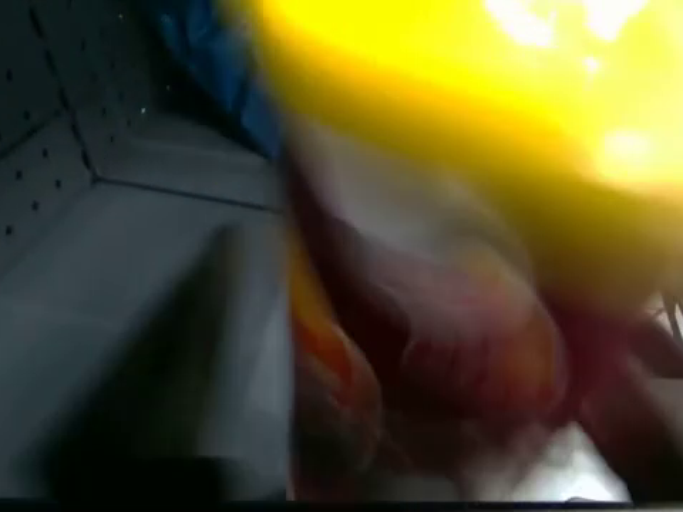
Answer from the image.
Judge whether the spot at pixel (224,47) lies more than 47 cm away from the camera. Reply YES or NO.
NO
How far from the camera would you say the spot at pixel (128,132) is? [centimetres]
About 34 cm
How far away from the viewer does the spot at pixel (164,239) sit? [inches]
About 10 in
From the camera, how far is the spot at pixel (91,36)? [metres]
About 0.31 m
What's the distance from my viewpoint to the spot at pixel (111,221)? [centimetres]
About 27 cm
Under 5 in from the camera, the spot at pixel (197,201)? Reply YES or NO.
NO
